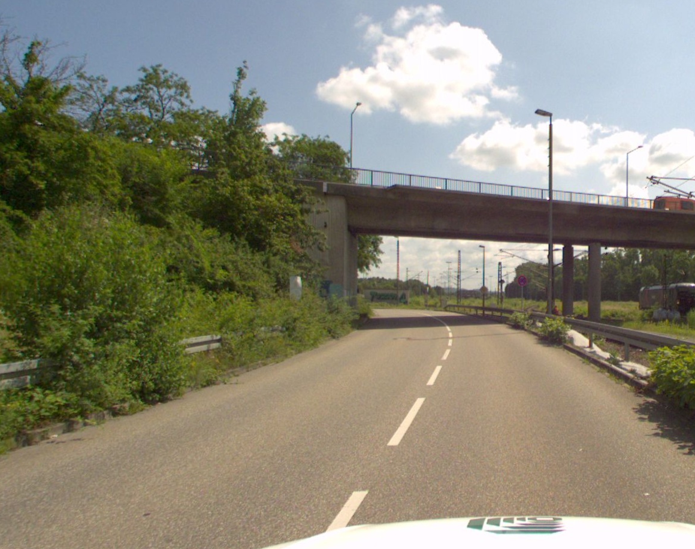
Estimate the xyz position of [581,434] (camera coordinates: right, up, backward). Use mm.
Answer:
(2542, -1744, -5910)

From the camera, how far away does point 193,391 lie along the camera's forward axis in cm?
1147

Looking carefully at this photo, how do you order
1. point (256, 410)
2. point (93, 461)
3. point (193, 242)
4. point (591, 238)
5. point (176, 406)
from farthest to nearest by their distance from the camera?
point (591, 238) > point (193, 242) > point (176, 406) > point (256, 410) > point (93, 461)

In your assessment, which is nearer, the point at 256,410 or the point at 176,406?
the point at 256,410

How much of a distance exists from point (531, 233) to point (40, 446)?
37.1m

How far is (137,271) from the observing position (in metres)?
10.4

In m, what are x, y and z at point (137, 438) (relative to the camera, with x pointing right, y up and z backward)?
(-2.30, -1.90, -7.62)

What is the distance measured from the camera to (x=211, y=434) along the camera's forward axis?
7.38 m

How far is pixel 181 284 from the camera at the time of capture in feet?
37.0

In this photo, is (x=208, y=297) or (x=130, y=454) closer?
(x=130, y=454)

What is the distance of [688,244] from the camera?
5004 cm

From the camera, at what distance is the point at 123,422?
345 inches

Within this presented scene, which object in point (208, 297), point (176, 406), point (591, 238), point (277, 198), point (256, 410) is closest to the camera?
point (256, 410)

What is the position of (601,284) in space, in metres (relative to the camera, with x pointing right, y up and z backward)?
(19.76, -0.73, -42.16)

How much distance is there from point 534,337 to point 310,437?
16023 mm

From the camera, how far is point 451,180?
3564 centimetres

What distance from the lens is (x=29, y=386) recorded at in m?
8.55

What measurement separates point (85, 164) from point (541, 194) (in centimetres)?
2581

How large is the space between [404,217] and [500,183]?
21.5ft

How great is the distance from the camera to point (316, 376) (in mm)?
12634

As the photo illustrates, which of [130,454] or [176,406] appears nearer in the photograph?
[130,454]

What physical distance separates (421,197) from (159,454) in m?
29.7

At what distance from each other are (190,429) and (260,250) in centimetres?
1901
